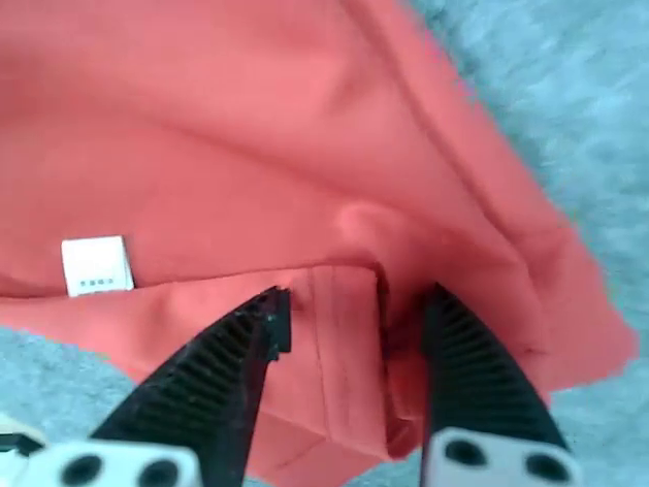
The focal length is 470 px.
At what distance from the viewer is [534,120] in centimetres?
11.6

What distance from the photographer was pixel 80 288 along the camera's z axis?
146 mm

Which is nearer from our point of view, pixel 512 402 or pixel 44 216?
pixel 512 402

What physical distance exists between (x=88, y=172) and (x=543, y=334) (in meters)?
0.131

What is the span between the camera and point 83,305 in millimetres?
147

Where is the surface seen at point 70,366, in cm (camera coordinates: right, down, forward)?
(-10.4, 5.1, 19.3)

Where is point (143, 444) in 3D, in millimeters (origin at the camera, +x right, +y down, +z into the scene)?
(-30, 34, 79)

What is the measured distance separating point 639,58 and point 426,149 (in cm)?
5.1

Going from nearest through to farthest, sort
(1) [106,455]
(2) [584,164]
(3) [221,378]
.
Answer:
(1) [106,455] < (3) [221,378] < (2) [584,164]

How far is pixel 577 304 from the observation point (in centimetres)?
12.3

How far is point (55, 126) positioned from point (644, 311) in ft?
0.579

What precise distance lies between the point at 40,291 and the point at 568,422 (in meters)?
0.188

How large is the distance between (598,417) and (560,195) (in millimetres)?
93

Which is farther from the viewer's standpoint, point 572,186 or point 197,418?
point 572,186

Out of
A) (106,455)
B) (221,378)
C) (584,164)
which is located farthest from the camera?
(584,164)

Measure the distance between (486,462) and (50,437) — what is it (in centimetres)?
22.6

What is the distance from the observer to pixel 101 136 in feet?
0.409

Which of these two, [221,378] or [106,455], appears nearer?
[106,455]

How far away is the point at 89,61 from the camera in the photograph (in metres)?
0.111

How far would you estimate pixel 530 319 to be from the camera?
0.404 ft

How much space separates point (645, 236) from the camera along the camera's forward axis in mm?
129

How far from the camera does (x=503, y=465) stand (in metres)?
0.074

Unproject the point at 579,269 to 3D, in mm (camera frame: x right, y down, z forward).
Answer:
(64, 7, 120)
